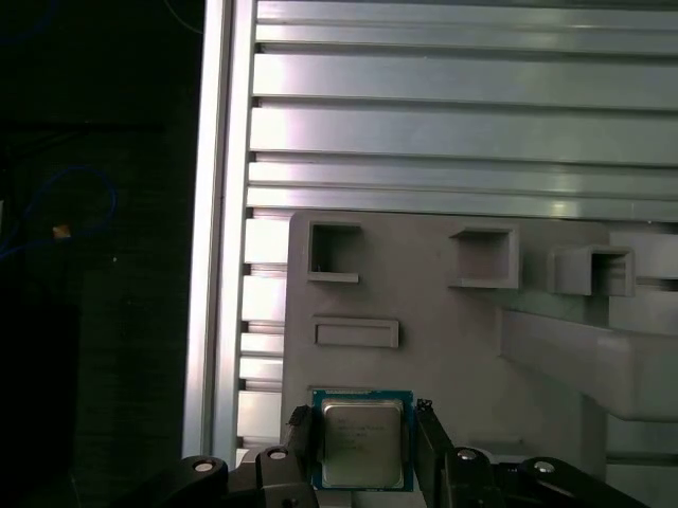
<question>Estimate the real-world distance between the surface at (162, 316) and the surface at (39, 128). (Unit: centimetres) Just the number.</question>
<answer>64.9</answer>
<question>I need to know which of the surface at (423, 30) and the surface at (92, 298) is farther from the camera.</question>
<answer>surface at (92, 298)</answer>
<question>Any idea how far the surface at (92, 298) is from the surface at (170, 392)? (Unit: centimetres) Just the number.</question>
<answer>34.1</answer>
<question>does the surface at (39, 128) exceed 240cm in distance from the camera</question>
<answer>No</answer>
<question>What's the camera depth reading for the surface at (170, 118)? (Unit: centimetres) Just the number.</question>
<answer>118.4</answer>
